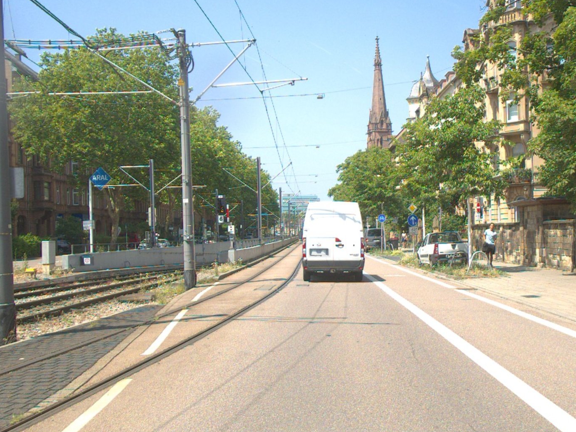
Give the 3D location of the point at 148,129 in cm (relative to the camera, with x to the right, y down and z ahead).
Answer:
(-1309, -773, 6494)

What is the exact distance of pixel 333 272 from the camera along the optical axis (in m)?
21.1

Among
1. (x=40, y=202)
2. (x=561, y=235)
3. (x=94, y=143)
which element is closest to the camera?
(x=561, y=235)

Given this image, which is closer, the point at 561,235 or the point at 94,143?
the point at 561,235

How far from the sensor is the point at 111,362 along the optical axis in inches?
326

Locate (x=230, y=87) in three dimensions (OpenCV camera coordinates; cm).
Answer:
(-174, -375, 2089)

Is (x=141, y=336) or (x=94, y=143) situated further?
(x=94, y=143)

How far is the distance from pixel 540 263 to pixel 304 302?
14.6 metres

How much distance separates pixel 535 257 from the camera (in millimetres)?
26947

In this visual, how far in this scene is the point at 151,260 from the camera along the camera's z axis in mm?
49572

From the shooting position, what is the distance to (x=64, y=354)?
29.8 ft

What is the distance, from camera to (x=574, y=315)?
40.6ft

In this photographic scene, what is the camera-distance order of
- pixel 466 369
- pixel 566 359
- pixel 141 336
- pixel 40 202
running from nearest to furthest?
pixel 466 369 → pixel 566 359 → pixel 141 336 → pixel 40 202

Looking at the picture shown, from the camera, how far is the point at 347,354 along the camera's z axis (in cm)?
851

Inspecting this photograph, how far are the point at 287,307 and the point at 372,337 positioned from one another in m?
4.43

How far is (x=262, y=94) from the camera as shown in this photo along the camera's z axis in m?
20.6

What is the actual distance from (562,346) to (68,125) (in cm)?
5897

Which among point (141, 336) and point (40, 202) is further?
point (40, 202)

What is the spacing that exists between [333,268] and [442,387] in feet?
47.6

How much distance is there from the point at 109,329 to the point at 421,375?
602cm

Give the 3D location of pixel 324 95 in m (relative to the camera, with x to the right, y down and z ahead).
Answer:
(2.33, -7.32, 43.17)

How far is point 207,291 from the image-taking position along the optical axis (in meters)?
19.3

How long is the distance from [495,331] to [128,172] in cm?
5458
